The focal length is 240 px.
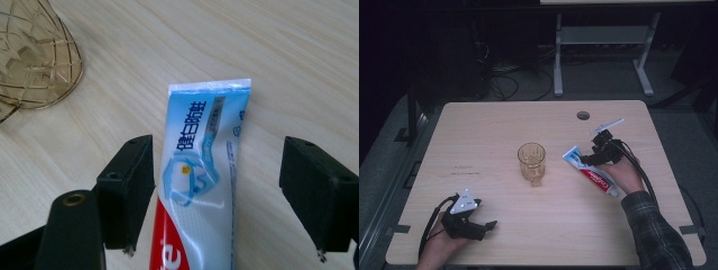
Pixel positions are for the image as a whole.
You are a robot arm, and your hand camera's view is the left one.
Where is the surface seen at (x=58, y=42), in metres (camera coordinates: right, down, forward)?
(-0.081, -0.062, 0.167)

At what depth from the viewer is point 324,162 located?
0.244 ft

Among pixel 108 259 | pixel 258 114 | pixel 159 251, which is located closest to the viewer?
pixel 159 251

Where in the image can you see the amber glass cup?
[16, 55]

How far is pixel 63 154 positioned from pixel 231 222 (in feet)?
0.406

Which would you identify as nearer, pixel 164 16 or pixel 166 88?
pixel 166 88

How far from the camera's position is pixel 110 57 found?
0.204 metres

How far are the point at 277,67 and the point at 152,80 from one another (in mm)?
96

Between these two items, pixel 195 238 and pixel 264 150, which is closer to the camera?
pixel 195 238

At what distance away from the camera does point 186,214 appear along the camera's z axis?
125 millimetres

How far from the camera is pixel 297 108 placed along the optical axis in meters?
0.169

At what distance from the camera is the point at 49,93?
183 millimetres

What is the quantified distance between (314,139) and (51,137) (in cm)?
18.5

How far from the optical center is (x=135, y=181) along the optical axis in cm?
7.7

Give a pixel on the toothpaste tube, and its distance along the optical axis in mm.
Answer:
(203, 169), 135 mm

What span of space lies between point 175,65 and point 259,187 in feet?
0.365

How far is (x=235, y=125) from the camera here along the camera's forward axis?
153mm

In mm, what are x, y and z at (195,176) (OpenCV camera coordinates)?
(9, 23, 133)

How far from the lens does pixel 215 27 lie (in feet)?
0.669
